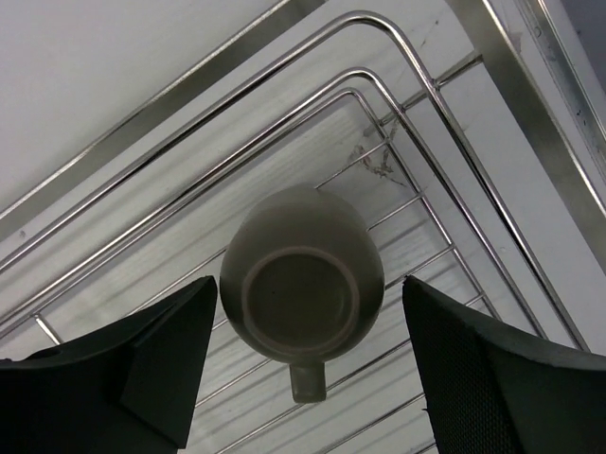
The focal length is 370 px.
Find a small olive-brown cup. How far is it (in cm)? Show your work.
Position in the image: (303, 284)
Edge pixels: (231, 241), (367, 332)
Size in the image = √((367 − 231)² + (332 − 241)²) = 164 px
Physical size ≈ 5.8 cm
Depth = focal length × physical size / size in the image = 370 × 5.8 / 164 = 13.1 cm
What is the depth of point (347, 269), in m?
0.12
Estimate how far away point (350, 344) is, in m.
0.13
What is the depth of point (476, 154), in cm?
19.2
